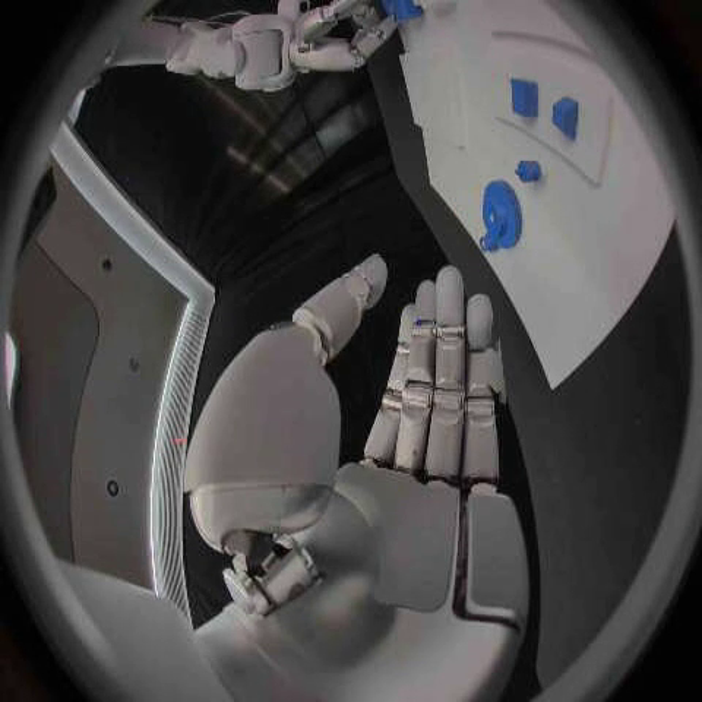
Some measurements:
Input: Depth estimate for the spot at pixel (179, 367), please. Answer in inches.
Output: Maybe 45.5 inches.
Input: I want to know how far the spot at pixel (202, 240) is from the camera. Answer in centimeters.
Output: About 129.4 centimeters from the camera.
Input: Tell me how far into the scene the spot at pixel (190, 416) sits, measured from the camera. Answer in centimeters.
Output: The spot at pixel (190, 416) sits about 115.0 centimeters away.
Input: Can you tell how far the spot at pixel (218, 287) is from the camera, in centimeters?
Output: 158.7 centimeters from the camera.
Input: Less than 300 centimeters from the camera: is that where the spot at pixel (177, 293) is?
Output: Yes
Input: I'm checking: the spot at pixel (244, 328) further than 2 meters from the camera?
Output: No
